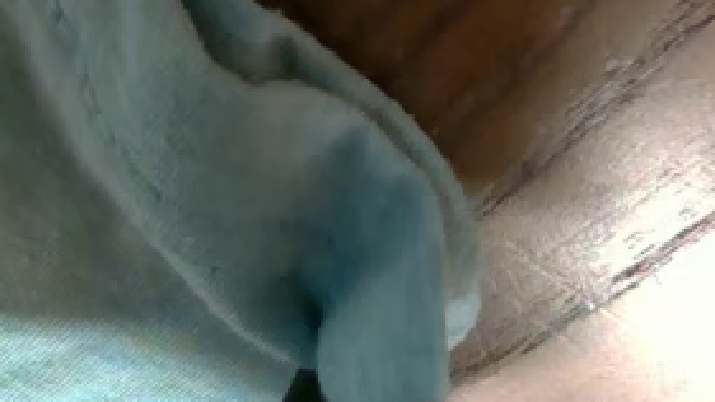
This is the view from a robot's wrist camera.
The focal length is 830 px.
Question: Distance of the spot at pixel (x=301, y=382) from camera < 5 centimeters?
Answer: no

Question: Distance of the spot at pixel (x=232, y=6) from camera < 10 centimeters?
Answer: yes

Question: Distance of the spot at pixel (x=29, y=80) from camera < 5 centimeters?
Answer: no

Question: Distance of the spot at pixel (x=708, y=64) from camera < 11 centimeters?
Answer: yes

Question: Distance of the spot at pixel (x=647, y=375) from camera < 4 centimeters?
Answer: no

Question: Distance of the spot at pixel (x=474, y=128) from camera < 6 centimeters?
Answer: no

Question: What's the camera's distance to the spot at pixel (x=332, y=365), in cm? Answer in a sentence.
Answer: Looking through the camera, the spot at pixel (x=332, y=365) is about 8.7 centimeters away.

